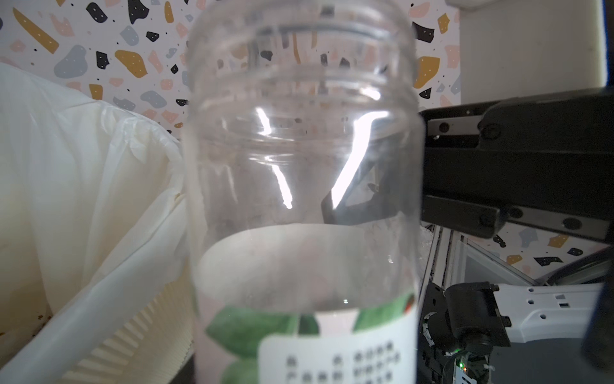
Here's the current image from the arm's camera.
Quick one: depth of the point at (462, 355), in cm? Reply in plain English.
The distance from the camera to the point at (462, 355) is 39.1 cm.
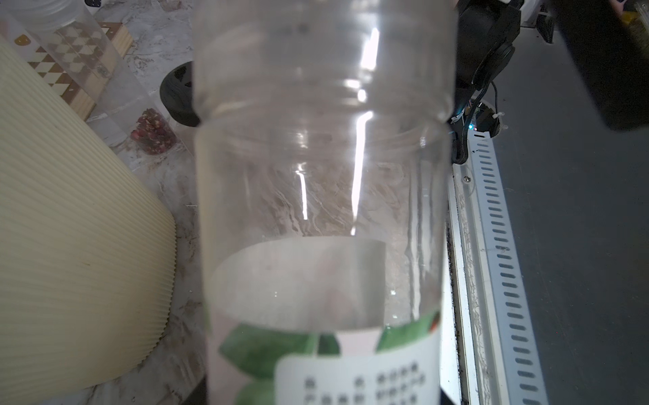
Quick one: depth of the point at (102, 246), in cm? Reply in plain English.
The distance from the camera to the point at (102, 246) is 15.6 cm.
